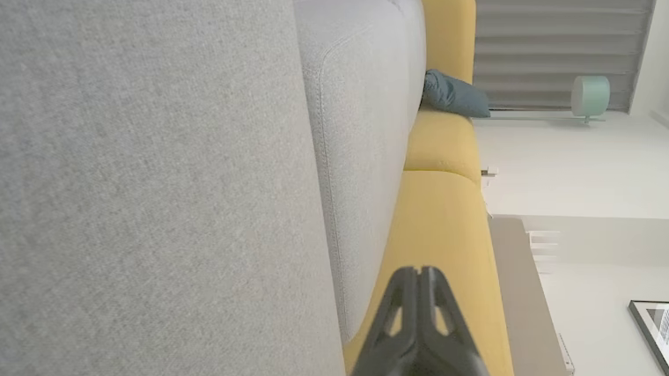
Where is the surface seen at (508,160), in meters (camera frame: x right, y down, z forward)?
(1.052, -0.176, 2.513)

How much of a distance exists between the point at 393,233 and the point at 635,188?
164.2cm

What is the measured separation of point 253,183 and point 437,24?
2566mm

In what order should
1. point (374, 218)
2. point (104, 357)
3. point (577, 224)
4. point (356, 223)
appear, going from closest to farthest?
point (104, 357)
point (356, 223)
point (374, 218)
point (577, 224)

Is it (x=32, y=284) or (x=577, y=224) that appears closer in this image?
(x=32, y=284)

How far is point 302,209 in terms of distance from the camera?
14.49 inches

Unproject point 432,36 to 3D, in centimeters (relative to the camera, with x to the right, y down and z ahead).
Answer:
(58.5, -89.8, 259.8)

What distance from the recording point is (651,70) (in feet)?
9.90

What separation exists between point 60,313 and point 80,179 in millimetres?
45

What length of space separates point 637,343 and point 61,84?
6.242 ft

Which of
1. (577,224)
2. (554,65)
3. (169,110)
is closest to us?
(169,110)

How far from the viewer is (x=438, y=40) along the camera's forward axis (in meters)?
2.60

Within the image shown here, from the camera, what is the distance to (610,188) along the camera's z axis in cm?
207.7

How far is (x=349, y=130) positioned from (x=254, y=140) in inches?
16.21

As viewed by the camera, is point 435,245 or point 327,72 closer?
point 327,72

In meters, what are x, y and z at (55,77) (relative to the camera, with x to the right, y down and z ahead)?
(-0.088, -0.035, 0.157)

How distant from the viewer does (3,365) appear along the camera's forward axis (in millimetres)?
135

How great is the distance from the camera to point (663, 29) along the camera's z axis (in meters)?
2.91

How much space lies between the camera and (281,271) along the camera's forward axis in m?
0.32

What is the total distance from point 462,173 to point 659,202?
1.10m

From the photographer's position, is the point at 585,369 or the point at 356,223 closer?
the point at 356,223

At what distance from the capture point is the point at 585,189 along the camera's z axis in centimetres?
208.5

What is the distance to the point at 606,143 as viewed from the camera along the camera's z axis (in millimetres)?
2664
